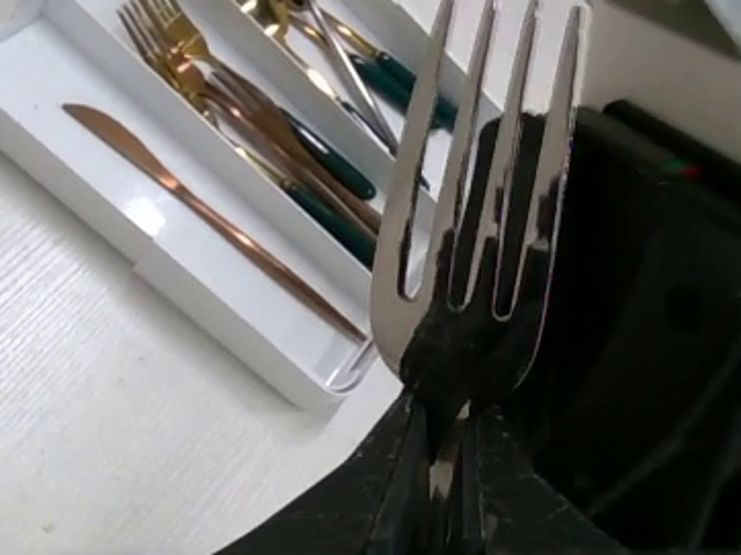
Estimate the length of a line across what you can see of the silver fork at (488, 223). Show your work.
Actual span ≈ 2.9 cm
Opposite edges: (385, 207), (555, 234)
Span in the image = √((555 − 385)² + (234 − 207)²) = 172 px
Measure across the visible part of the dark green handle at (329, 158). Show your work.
Actual span ≈ 7.2 cm
Opposite edges: (288, 121), (373, 198)
Span in the image = √((373 − 288)² + (198 − 121)²) = 115 px
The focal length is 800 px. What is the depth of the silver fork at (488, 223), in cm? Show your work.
Depth = focal length × actual span / span in the image = 800 × 2.9 / 172 = 13.5 cm
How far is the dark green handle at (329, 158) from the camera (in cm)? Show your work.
Depth = focal length × actual span / span in the image = 800 × 7.2 / 115 = 50.1 cm
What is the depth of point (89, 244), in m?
0.427
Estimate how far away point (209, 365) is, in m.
0.448
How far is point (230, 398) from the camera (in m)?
0.450
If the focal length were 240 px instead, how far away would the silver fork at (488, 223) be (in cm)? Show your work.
Depth = focal length × actual span / span in the image = 240 × 2.9 / 172 = 4.0 cm
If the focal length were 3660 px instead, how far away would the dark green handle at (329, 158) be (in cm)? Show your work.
Depth = focal length × actual span / span in the image = 3660 × 7.2 / 115 = 229.1 cm
